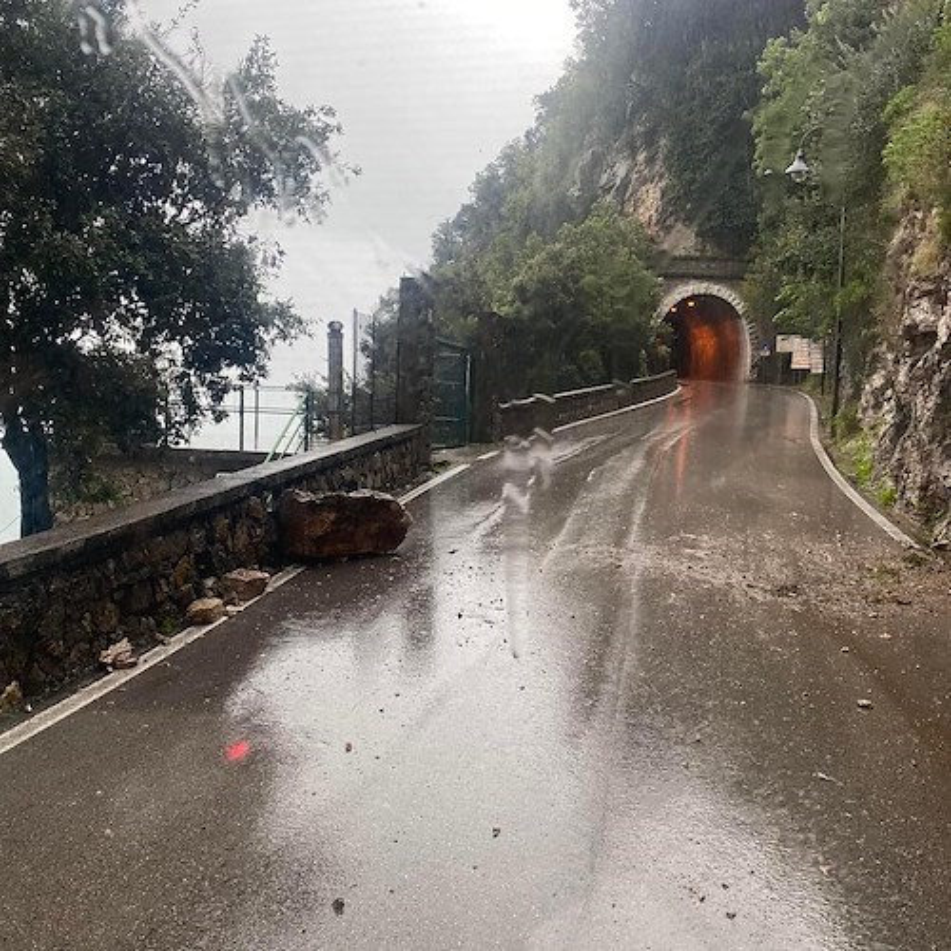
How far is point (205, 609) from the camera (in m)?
6.92
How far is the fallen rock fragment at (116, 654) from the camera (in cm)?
589.5
